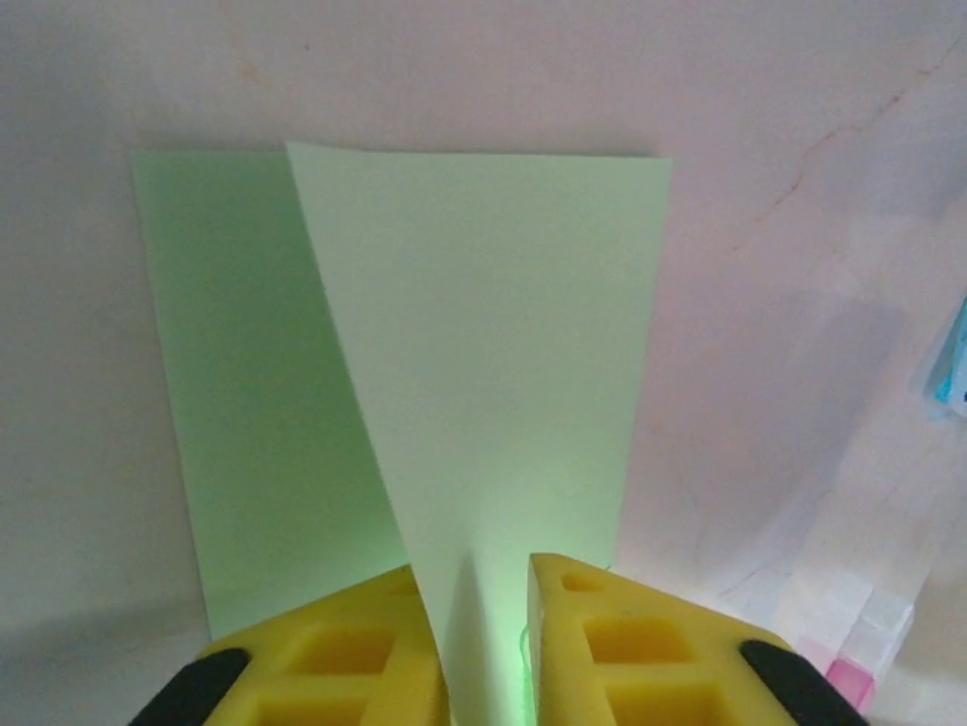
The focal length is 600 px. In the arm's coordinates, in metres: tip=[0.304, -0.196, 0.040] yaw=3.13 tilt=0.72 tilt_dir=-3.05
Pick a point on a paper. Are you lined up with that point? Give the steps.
Paper: at (499, 348)
Going straight down, the gripper lands at: (409, 516)
Error right in the picture ≈ 0.020 m
Error up in the picture ≈ 0.029 m
Picture right, in the arm's axes = (cos(yaw), sin(yaw)) = (cos(3.13), sin(3.13)) = (-1.000, 0.012)
Picture up, in the arm's axes = (-sin(yaw), cos(yaw)) = (-0.012, -1.000)
Move = error right × picture right + error up × picture up = 0.020 × (-1.000, 0.012) + 0.029 × (-0.012, -1.000) = (-0.020, -0.029) m
Goal = tip + move = (0.304, -0.196) + (-0.020, -0.029) = (0.284, -0.225) m
Distance to move = √((-0.020)² + (-0.029)²) = 0.035 m
Lined up (within 0.02 m)? 0.035 ≥ 0.02, so no
